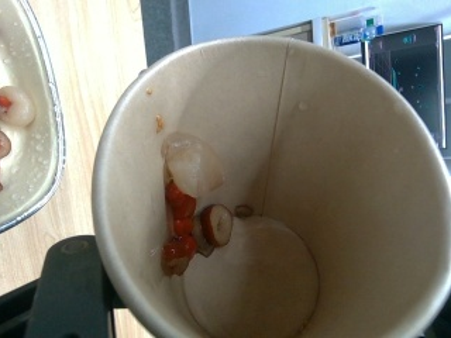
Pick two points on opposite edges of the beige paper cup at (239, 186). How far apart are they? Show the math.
Real span ≈ 7.5 cm
Opposite edges: (93, 185), (447, 188)
Apparent span = √((447 − 93)² + (188 − 185)²) = 354 px
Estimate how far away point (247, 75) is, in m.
0.094
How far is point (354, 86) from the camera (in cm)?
8.5
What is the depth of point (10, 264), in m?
0.270
